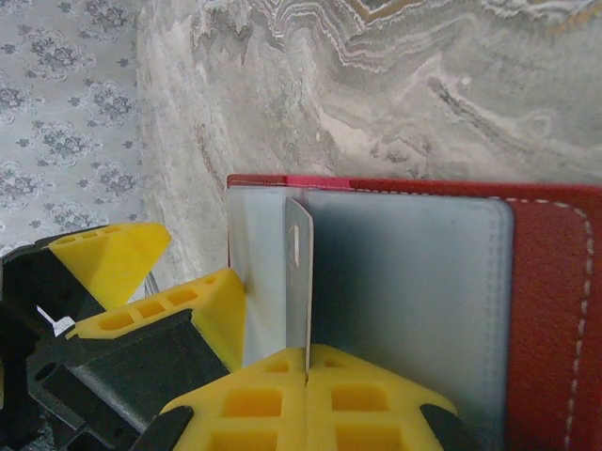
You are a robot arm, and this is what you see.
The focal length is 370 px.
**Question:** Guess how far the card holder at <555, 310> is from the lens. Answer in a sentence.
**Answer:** It's roughly 5.5cm from the lens.

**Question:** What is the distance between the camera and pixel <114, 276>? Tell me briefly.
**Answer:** Close to 22.1cm.

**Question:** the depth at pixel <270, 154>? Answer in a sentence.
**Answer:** I'd say 14.7cm.

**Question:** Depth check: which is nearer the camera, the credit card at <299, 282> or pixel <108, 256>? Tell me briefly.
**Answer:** The credit card at <299, 282>, it seems.

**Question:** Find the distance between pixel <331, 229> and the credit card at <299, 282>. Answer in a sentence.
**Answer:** I'd say 2.0cm.

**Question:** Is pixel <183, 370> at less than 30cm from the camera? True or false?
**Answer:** true

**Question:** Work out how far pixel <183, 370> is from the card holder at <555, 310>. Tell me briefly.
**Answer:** Just about 11.0cm.

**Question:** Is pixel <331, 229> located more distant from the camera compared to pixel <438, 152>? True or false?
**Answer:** true

